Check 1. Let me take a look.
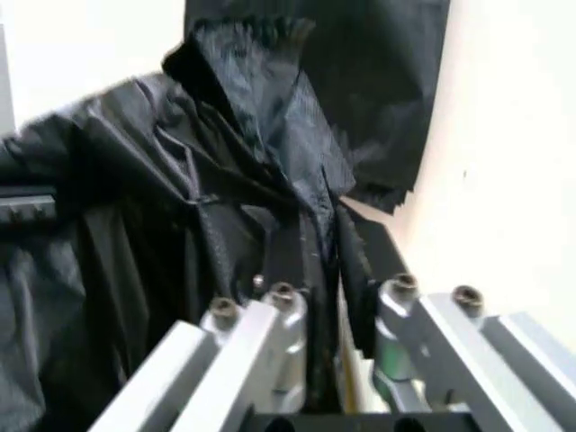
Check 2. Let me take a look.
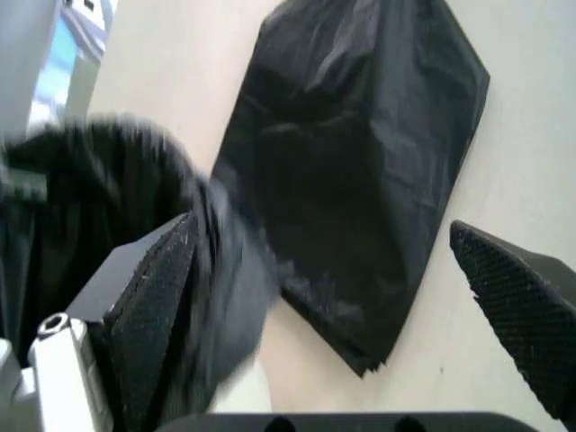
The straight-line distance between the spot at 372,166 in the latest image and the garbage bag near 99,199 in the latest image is 276mm.
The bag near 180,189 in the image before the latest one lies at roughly 147mm from the camera.
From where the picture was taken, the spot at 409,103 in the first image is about 304mm away.
